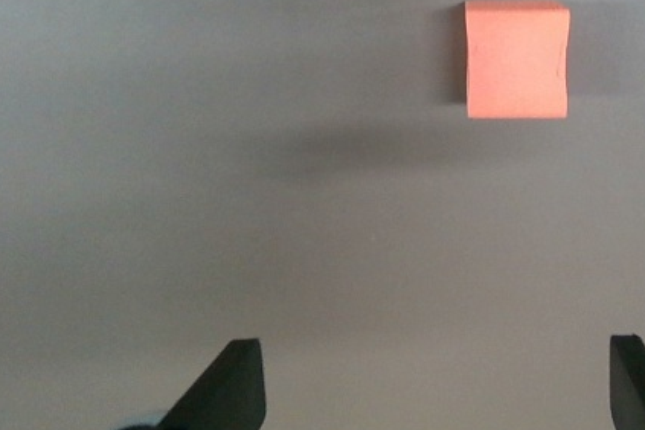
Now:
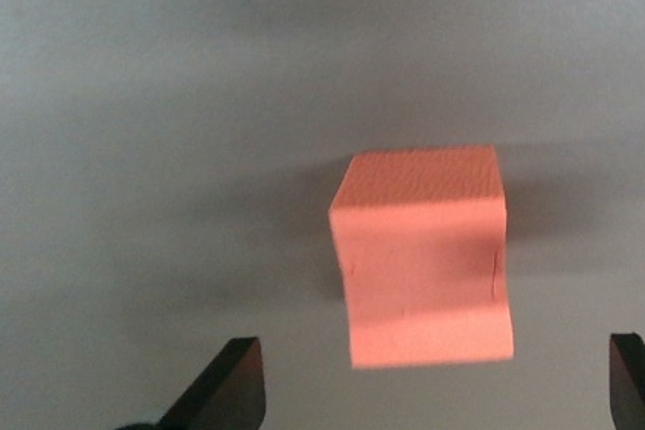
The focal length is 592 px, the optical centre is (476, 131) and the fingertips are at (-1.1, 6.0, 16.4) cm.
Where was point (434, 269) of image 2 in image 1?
[524, 52]
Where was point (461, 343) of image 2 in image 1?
[538, 101]
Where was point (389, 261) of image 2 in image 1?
[498, 44]
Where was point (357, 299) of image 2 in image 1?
[476, 69]
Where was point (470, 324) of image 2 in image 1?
[542, 92]
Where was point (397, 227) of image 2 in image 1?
[504, 22]
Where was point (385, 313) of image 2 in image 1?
[492, 81]
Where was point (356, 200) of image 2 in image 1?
[479, 7]
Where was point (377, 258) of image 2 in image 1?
[491, 42]
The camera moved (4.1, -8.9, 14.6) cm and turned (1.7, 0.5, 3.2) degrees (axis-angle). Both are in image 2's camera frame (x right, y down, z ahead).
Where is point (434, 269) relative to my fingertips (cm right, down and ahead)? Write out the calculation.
Same point in image 1: (524, 52)
Lens distortion: small
Corrected for the turn = (524, 52) rotated by (-1.7, -0.5, -3.2) degrees = (515, 67)
Disparity in y = 67 − 269 = -202 px
Pixels from centre = 67 − 131 = -64 px
Depth = (focal length × move down − pixels from centre × move ahead) ÷ disparity = (592 × (-8.9) − (-64) × 14.6) ÷ (-202) = (-5268.8 − (-934.4)) ÷ (-202) = -4334.4 ÷ (-202) = 21.5 cm
Right of the camera = (x − centre x) × depth ÷ focal length = (434 − 476) × 21.5 ÷ 592 = -1.5 cm
Down from the camera = (y − centre y) × depth ÷ focal length = (269 − 131) × 21.5 ÷ 592 = 5.0 cm
Offset = (right, down, depth) − fingertips = (-1.5, 5.0, 21.5) − (-1.1, 6.0, 16.4) = (-0.4, -1.0, 5.1) cm
Between the fingers? no
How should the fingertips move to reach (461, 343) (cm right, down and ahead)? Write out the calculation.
Same point in image 1: (538, 101)
Lens distortion: small
Corrected for the turn = (538, 101) rotated by (-1.7, -0.5, -3.2) degrees = (531, 115)
Disparity in y = 115 − 343 = -228 px
Pixels from centre = 115 − 131 = -16 px
Depth = (focal length × move down − pixels from centre × move ahead) ÷ disparity = (592 × (-8.9) − (-16) × 14.6) ÷ (-228) = (-5268.8 − (-233.6)) ÷ (-228) = -5035.2 ÷ (-228) = 22.1 cm
Right of the camera = (x − centre x) × depth ÷ focal length = (461 − 476) × 22.1 ÷ 592 = -0.6 cm
Down from the camera = (y − centre y) × depth ÷ focal length = (343 − 131) × 22.1 ÷ 592 = 7.9 cm
Offset = (right, down, depth) − fingertips = (-0.6, 7.9, 22.1) − (-1.1, 6.0, 16.4) = (0.5, 1.9, 5.7) cm
Between the fingers? no
